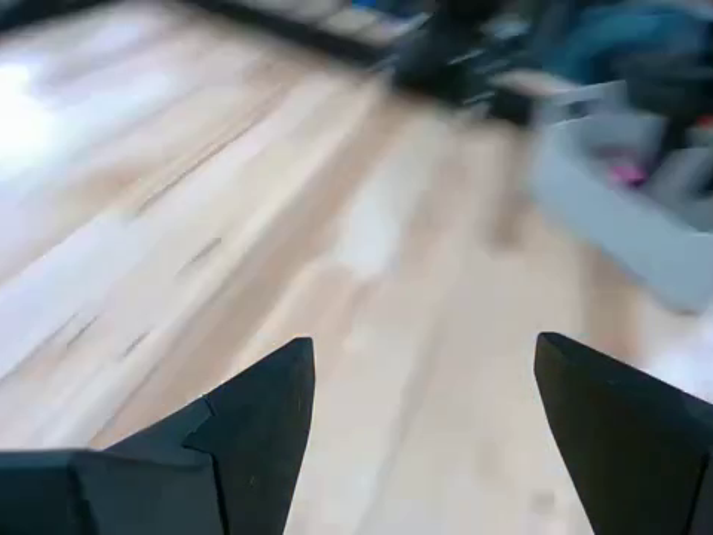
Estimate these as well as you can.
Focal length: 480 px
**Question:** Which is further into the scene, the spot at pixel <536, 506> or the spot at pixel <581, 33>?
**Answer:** spot at pixel <581, 33>

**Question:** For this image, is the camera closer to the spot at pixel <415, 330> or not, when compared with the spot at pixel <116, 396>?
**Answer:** No

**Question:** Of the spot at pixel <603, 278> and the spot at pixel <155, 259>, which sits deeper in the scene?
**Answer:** spot at pixel <603, 278>

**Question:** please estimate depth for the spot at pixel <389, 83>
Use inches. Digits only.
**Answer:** 20.6

